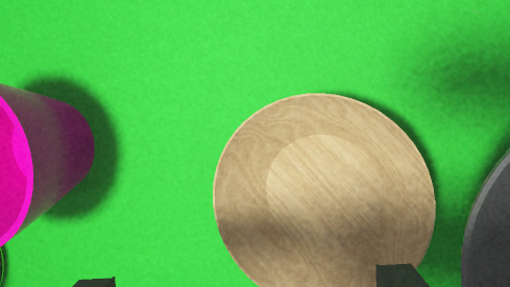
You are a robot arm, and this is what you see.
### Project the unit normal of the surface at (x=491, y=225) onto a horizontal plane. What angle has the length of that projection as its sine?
52°

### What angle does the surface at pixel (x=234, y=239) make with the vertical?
40°

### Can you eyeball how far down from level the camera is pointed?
71°

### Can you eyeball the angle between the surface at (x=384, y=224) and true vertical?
48°

